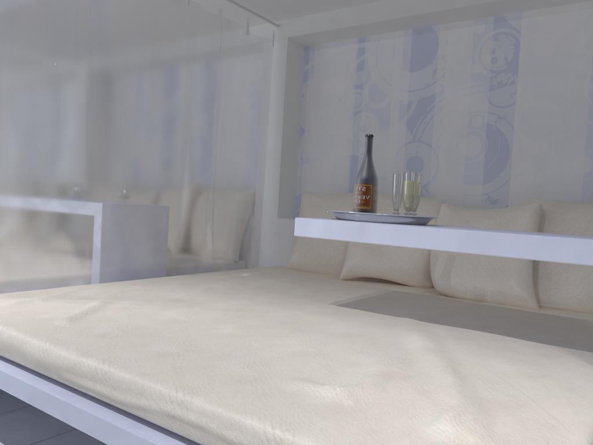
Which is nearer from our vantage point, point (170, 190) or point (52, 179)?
point (52, 179)

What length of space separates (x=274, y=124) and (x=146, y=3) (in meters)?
1.14

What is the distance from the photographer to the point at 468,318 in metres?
1.95

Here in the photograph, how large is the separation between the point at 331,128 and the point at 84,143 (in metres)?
1.61

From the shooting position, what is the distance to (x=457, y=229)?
1.49 metres

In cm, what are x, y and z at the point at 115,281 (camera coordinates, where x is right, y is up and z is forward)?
(-87, -28, 246)

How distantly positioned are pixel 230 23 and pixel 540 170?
192 cm

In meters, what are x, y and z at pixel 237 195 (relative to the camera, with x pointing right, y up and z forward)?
(-0.37, 0.17, 3.18)

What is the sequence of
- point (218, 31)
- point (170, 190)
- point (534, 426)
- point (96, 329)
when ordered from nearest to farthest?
point (534, 426), point (96, 329), point (170, 190), point (218, 31)

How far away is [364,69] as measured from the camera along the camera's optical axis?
3253 mm

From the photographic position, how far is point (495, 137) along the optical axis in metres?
2.79

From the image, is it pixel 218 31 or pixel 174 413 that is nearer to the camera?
pixel 174 413

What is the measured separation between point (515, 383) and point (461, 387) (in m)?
0.17

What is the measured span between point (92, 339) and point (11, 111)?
1167 mm

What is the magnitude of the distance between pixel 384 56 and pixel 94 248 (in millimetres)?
2031

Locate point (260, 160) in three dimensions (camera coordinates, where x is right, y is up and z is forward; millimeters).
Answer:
(-232, 405, 3341)

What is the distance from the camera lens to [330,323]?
5.64 ft

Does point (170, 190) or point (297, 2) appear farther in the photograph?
point (297, 2)

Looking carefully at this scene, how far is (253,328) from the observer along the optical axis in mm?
1597

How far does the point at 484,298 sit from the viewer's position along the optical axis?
7.69ft

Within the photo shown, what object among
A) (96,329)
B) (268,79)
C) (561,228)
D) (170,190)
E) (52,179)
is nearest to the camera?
(96,329)

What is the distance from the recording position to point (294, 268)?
3114 mm

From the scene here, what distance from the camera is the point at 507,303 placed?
2.30 metres
